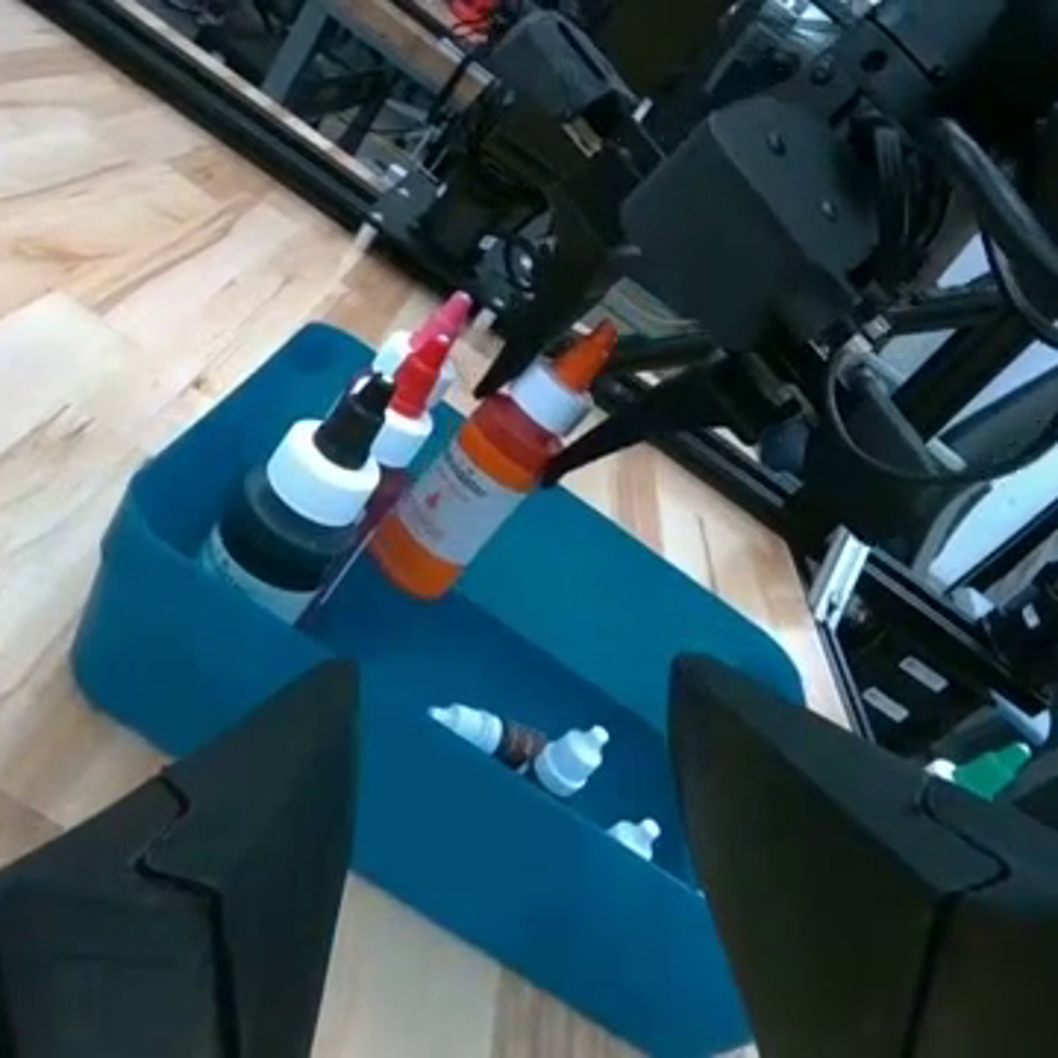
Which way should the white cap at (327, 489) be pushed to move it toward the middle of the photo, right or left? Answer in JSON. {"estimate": "right"}
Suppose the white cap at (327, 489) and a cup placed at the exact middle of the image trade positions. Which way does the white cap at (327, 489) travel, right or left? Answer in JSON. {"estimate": "right"}
